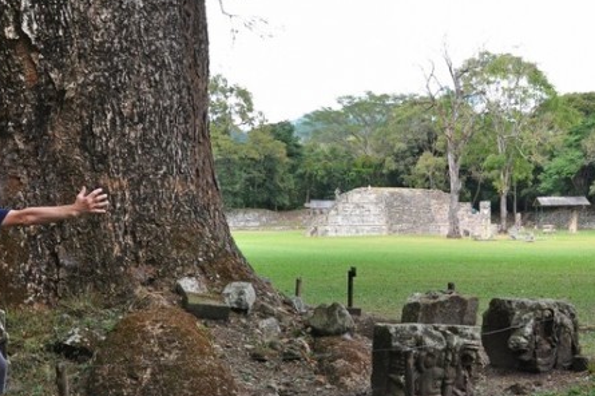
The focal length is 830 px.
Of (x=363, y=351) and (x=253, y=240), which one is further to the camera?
(x=253, y=240)

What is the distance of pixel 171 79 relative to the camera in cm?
699

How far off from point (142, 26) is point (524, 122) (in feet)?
147

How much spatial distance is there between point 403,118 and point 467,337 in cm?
5393

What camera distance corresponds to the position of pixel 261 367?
6.19 metres

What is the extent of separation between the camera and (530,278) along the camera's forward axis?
17015 mm

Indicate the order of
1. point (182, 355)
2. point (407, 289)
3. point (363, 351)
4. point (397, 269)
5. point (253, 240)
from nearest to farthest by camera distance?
point (182, 355) < point (363, 351) < point (407, 289) < point (397, 269) < point (253, 240)

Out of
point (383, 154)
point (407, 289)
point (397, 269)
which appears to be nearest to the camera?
point (407, 289)

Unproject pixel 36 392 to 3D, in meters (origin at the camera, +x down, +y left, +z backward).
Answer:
(1.31, 1.76, -5.62)

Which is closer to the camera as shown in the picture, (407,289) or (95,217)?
(95,217)

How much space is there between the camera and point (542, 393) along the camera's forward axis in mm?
6116

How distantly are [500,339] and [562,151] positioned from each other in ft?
191

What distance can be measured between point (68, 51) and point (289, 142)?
5815 centimetres

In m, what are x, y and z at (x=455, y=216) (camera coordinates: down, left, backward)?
(1.02, -8.94, -46.80)

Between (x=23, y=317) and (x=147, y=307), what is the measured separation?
902 mm

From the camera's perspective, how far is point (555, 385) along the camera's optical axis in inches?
253

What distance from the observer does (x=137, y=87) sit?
6725 mm

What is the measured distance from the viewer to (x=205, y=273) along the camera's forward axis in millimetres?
6810

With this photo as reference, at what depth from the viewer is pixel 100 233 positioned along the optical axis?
655 cm

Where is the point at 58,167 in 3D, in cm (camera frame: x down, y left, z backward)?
(-24, 187, -649)

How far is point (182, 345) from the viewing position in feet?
18.7

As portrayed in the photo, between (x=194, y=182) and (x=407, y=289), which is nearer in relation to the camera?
(x=194, y=182)

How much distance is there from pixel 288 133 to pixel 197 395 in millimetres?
59488
